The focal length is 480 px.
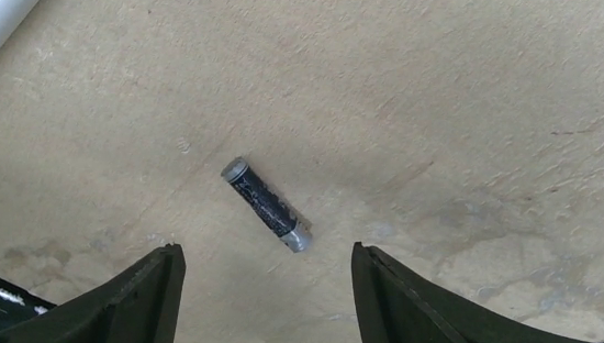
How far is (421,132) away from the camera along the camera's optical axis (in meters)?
0.173

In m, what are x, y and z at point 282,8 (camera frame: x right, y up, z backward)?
(-0.007, 0.054, -0.156)

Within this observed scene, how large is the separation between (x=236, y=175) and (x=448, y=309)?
0.322ft

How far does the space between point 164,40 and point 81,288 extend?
11.5 cm

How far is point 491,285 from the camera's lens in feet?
0.652

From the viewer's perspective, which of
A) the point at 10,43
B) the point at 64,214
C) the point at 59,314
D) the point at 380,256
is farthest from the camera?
the point at 64,214

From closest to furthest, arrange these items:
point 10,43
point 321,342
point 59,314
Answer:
point 59,314 → point 10,43 → point 321,342

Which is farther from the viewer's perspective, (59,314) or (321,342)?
(321,342)

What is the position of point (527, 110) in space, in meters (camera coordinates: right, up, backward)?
(0.078, 0.021, -0.170)

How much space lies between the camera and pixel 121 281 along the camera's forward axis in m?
0.104

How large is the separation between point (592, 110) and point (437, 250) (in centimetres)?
7.4

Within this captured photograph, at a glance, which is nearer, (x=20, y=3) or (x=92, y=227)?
(x=20, y=3)

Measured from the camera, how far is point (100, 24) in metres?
0.158

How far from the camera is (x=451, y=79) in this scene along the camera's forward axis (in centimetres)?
16.6

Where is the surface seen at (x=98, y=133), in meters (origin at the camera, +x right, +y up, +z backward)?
(-0.076, 0.014, -0.173)

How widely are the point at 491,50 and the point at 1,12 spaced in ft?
0.515

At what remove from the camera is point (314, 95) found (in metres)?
0.168

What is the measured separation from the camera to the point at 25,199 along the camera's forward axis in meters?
0.184

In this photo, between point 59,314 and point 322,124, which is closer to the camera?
point 59,314

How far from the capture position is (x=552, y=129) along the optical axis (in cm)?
17.3

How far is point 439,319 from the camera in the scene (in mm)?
84

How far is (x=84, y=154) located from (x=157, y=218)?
0.037 metres

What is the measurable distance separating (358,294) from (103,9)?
12.4cm
